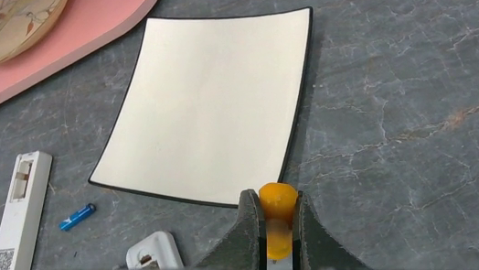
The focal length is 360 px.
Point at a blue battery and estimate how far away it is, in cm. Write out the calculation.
Location: (88, 210)
Endpoints: (60, 228), (94, 206)
Size in the image = √((94 - 60)² + (228 - 206)²) = 40 px
Physical size ≈ 4.5 cm
Distance from the camera = focal length × physical size / size in the image = 360 × 4.5 / 40 = 40.5 cm
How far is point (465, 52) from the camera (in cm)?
32.6
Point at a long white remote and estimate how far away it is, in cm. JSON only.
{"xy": [20, 221], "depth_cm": 38.8}
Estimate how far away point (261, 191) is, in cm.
13.4
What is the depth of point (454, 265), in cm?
27.0
